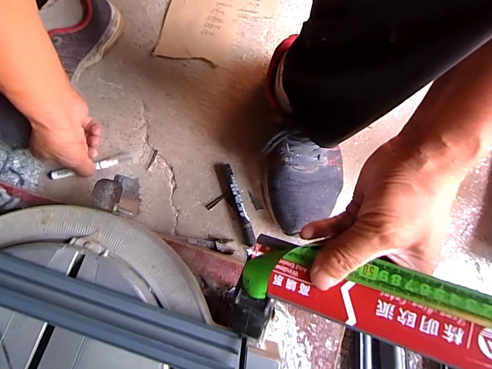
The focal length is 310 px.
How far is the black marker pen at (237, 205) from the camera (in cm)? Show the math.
Edges: (224, 164), (252, 246)
Real size across the line of sight ≈ 12.9 cm
Size in the image = √((252 - 224)² + (246 - 164)²) = 87 px
Depth = focal length · real size / size in the image = 310 · 12.9 / 87 = 46.0 cm
